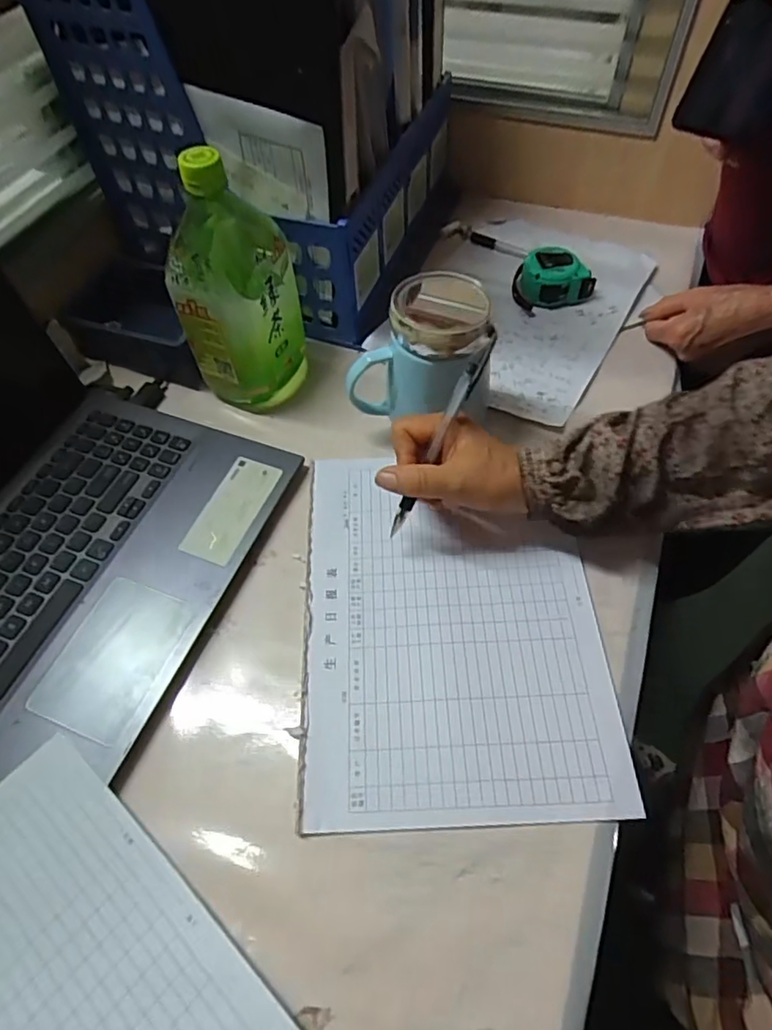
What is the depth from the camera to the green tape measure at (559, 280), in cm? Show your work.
Opposite edges: (512, 281), (596, 281)
Actual size across the line of sight ≈ 8.9 cm
Size in the image = 596 - 512 = 84 px
Focal length ≈ 570 px
Depth = focal length × actual size / size in the image = 570 × 8.9 / 84 = 60.4 cm
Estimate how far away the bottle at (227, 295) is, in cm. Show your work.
Opposite edges: (205, 145), (255, 412)
Actual size across the line of sight ≈ 22.7 cm
Size in the image = √((255 - 205)² + (412 - 145)²) = 272 px
Depth = focal length × actual size / size in the image = 570 × 22.7 / 272 = 47.6 cm
